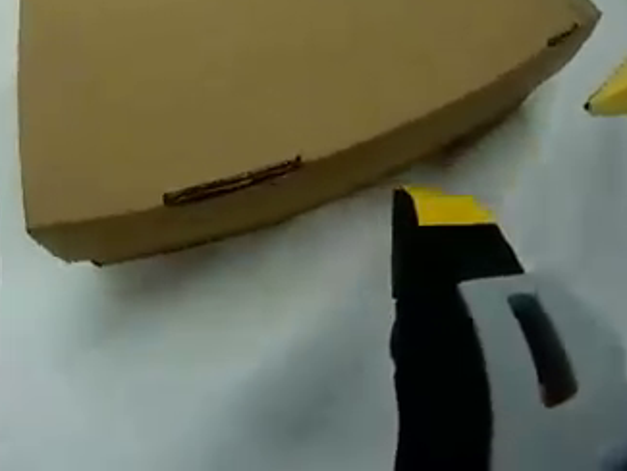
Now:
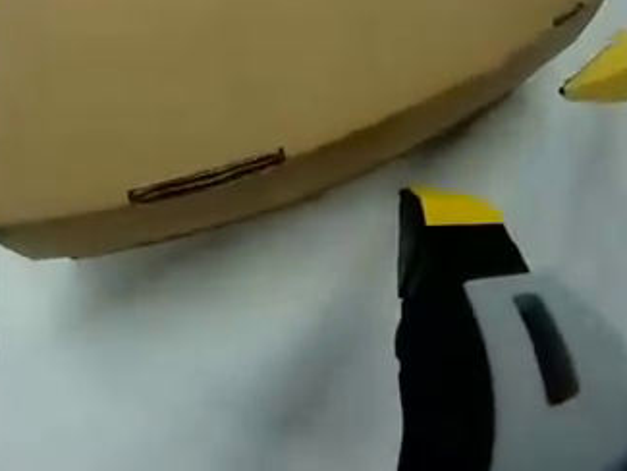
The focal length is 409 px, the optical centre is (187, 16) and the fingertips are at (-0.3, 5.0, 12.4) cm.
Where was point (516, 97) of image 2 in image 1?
[519, 113]
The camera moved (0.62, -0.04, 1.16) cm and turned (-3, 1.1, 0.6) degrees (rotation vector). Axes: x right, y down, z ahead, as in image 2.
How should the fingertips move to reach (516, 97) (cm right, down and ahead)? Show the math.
Match in image 1: (519, 113)
Lens distortion: too large to triangulate
Depth by eye ≈ 19.9 cm
Right of the camera ≈ 21.5 cm
Down from the camera ≈ 5.3 cm
Offset = (right, down, depth) - fingertips = (21.5, 5.3, 19.9) - (-0.3, 5.0, 12.4) = (21.8, 0.3, 7.5) cm
Between the fingers? no
